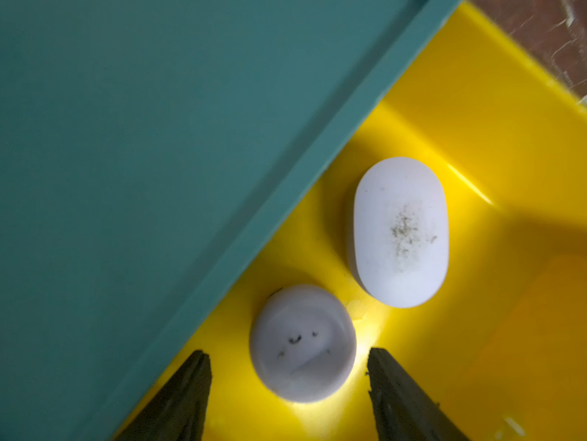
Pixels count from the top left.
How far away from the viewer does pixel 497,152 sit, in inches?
4.1 inches
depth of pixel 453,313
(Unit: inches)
5.2 inches
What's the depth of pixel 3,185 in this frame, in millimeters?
68 millimeters
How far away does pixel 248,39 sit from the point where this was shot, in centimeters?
6.9 centimeters
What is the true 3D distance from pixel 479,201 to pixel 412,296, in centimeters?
6.8 centimeters
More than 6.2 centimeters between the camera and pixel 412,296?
Yes
